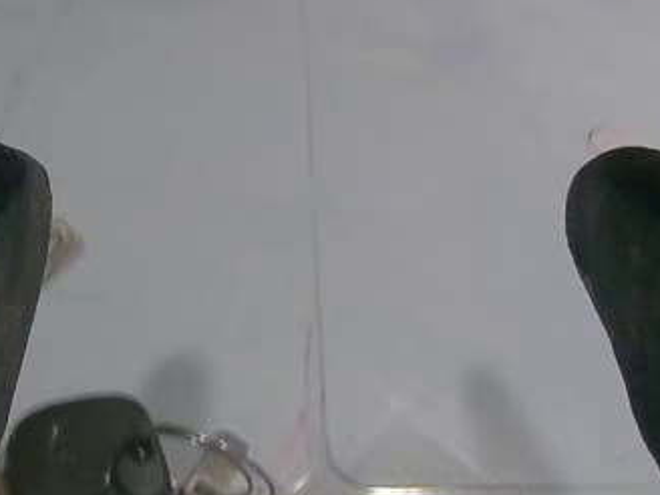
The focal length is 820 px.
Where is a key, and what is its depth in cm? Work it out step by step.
Pixel: (89, 477)
Opposite edges: (6, 491), (166, 462)
Size in the image = sqrt((166 - 6)**2 + (491 - 462)**2) = 163 px
Actual size ~ 3.4 cm
Depth = focal length * actual size / size in the image = 820 * 3.4 / 163 = 17.1 cm
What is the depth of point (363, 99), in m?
0.36
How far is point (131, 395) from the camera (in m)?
0.20
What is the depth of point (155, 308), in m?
0.23
